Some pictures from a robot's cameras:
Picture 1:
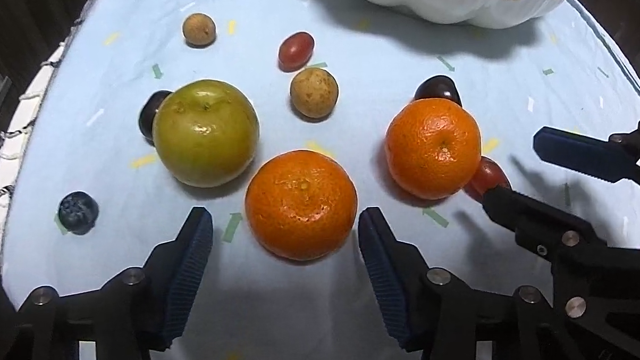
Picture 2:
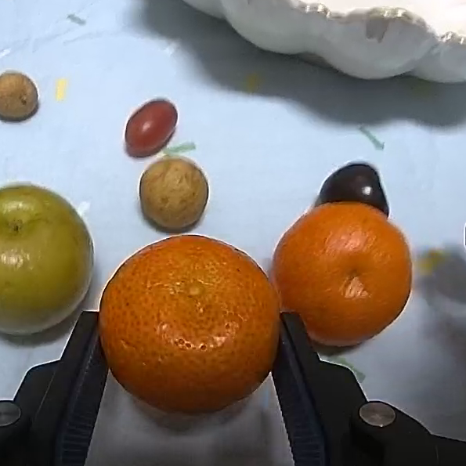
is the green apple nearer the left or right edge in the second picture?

left

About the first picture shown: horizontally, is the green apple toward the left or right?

left

